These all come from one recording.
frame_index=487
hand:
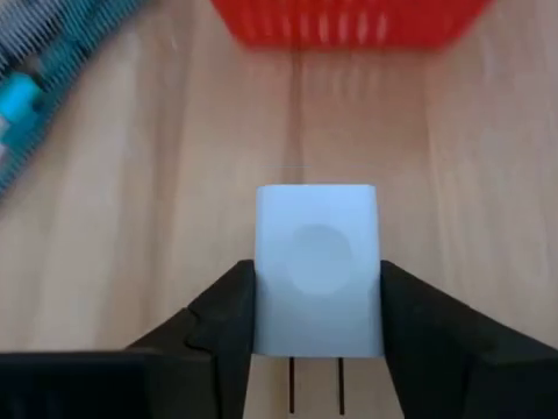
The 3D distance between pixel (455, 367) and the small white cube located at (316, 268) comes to 4 centimeters.
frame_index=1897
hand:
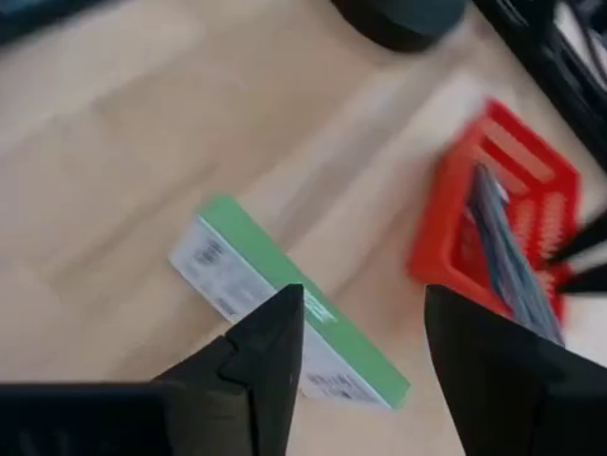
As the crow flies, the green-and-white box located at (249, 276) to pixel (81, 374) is 10 centimeters.
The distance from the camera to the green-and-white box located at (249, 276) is 17 centimeters.
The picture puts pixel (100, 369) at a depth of 20 centimeters.
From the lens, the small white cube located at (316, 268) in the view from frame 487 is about 10 centimeters away.
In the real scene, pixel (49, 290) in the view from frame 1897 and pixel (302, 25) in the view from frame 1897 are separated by 25 centimeters, point to point.
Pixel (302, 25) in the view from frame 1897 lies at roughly 32 centimeters from the camera.
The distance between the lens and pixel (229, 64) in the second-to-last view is 16 centimeters.
